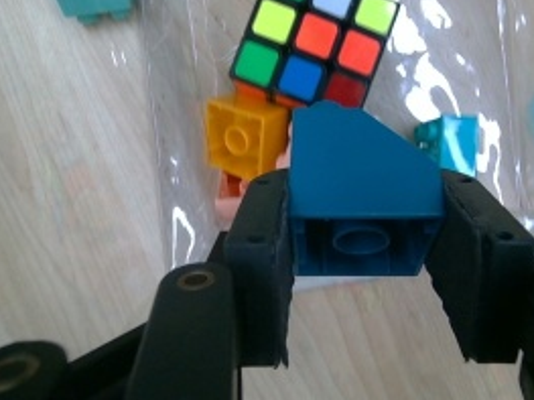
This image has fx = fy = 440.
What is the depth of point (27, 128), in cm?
21.9
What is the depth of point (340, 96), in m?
0.181
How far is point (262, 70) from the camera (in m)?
0.176
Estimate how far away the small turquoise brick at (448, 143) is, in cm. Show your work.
Real size ≈ 3.3 cm
Edges: (416, 141), (478, 146)
Size in pixels = √((478 − 416)² + (146 − 141)²) = 62 px
Distance = focal length × real size / size in pixels = 440 × 3.3 / 62 = 23.4 cm
